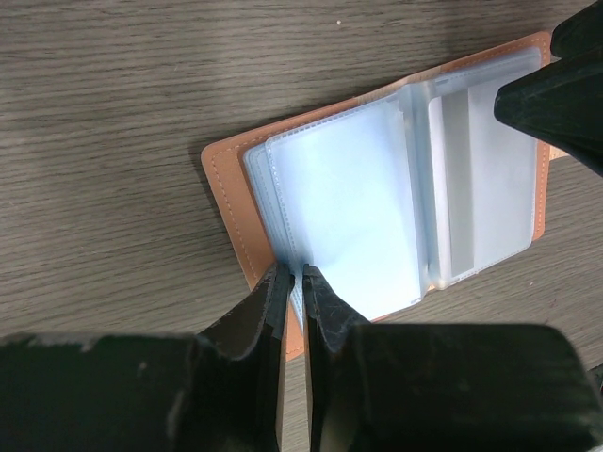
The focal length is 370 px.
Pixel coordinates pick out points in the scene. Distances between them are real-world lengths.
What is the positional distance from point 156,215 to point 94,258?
0.084 feet

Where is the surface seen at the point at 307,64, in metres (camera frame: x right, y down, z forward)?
(0.002, -0.058, 0.130)

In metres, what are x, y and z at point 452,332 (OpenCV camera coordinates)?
(0.014, 0.010, 0.034)

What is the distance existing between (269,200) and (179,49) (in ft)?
0.185

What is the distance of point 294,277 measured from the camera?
14.8cm

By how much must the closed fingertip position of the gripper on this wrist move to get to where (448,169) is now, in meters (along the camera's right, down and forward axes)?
(0.064, -0.043, 0.004)

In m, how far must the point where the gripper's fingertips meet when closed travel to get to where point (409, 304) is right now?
0.064

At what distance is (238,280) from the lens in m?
0.150

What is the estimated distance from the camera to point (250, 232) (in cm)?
13.9

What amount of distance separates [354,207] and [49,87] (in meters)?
0.108

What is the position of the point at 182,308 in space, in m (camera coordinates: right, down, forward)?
(-0.047, 0.032, 0.145)

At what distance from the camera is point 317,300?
102mm

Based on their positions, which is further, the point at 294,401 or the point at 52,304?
the point at 294,401

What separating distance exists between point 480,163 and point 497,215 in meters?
0.031

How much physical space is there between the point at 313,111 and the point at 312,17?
0.031m

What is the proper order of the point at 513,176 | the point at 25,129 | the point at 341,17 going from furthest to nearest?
the point at 513,176, the point at 341,17, the point at 25,129

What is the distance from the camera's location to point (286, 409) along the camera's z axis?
0.186m

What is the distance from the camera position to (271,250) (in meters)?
0.145

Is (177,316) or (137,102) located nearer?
(137,102)

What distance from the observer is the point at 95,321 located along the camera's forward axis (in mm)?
135

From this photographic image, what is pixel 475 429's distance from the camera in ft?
0.095

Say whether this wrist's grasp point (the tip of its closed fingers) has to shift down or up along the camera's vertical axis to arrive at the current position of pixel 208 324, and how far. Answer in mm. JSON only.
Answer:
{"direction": "down", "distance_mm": 21}

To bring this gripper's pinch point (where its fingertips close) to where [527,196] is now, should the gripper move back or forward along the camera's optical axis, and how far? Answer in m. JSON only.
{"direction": "forward", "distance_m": 0.029}

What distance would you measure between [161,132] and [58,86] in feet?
0.099

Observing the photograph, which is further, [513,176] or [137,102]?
[513,176]

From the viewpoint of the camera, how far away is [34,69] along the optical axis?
0.338ft

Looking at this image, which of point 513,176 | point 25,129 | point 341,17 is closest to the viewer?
point 25,129
